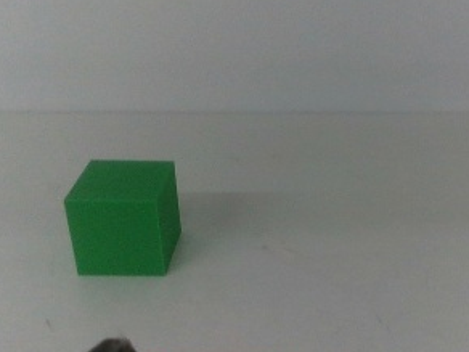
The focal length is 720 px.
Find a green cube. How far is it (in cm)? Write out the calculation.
Location: (122, 196)
Edge pixels: (122, 161), (122, 274)
Apparent size = 274 - 161 = 113 px
Real size ≈ 6.7 cm
Depth = focal length · real size / apparent size = 720 · 6.7 / 113 = 42.7 cm
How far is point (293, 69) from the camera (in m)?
0.621
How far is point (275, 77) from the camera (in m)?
0.624
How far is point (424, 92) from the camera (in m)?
0.632
